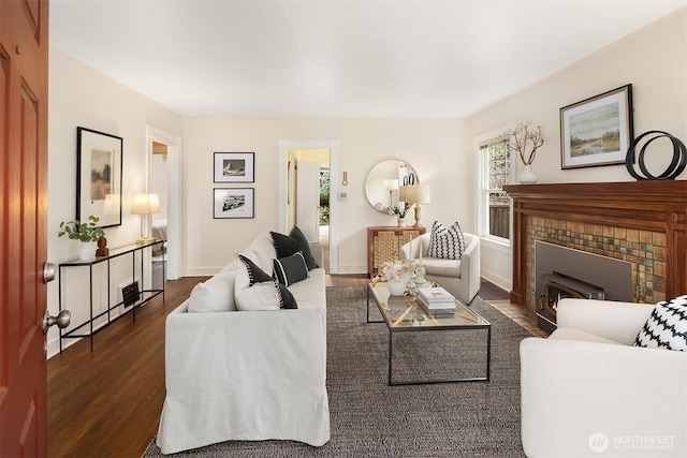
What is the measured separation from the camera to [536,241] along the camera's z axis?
393 centimetres

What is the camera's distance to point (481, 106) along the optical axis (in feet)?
17.2

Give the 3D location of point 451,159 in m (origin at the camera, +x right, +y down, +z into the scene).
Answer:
(1.69, -1.09, 6.00)

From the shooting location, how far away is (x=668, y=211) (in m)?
2.46

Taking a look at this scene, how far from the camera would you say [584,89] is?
347 cm

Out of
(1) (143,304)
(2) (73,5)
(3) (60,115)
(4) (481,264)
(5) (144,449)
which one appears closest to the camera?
(5) (144,449)

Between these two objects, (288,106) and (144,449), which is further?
(288,106)

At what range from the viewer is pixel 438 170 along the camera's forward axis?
19.7 ft

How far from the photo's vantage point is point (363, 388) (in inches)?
95.1

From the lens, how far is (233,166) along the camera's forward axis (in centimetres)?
580

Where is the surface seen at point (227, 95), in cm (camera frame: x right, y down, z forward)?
(-140, -160, 459)

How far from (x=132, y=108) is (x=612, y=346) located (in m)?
4.74

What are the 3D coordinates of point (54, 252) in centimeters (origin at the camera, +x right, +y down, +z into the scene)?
(-230, 19, 304)

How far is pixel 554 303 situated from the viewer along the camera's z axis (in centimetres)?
341

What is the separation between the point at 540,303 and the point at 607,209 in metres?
1.07

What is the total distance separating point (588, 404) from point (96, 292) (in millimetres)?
3879

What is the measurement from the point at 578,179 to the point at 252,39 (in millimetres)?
3141

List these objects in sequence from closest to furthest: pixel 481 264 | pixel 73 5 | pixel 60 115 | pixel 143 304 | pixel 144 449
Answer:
pixel 144 449, pixel 73 5, pixel 60 115, pixel 143 304, pixel 481 264

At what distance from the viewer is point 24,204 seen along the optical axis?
828 millimetres

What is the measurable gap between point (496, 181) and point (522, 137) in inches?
39.7

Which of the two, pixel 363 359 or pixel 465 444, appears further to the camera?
pixel 363 359

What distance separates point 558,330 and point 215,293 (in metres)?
1.80

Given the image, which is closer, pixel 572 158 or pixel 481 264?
pixel 572 158
